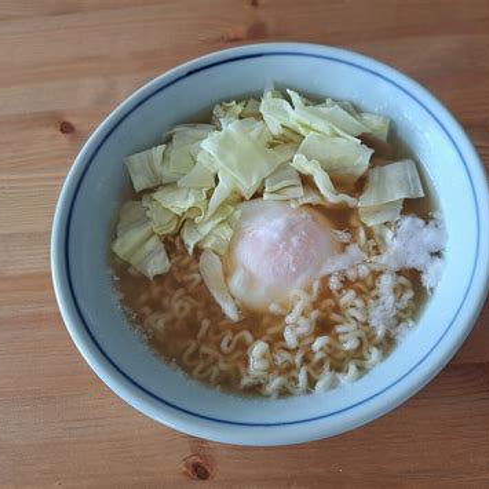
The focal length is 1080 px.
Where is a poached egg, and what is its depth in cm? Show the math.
Location: (276, 252)
Opposite edges: (233, 295), (316, 211)
Size in pixels = √((316 − 233)² + (295 − 211)²) = 118 px
True size ≈ 5.3 cm
Depth = focal length × true size / size in pixels = 1080 × 5.3 / 118 = 48.5 cm
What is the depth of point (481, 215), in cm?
43.8
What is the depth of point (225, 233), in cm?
48.7
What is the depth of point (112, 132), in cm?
47.4
